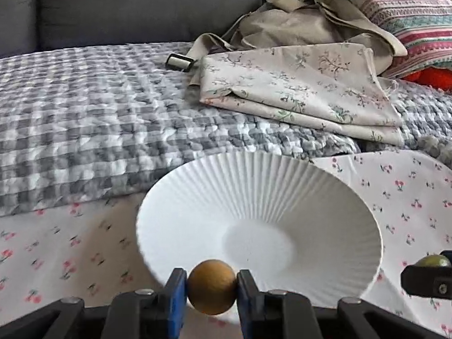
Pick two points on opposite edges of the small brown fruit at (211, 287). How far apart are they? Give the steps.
Actual size ~ 2.5 cm
Opposite edges: (211, 259), (211, 315)
Apparent size = 315 - 259 = 56 px
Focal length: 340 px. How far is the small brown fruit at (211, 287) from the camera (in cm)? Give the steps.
Distance from the camera = focal length * actual size / apparent size = 340 * 2.5 / 56 = 15.2 cm
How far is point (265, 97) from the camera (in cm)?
42.4
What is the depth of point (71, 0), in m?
0.669
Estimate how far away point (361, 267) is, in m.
0.256
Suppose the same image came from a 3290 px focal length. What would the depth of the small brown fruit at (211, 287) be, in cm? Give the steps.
Distance from the camera = focal length * actual size / apparent size = 3290 * 2.5 / 56 = 146.9 cm
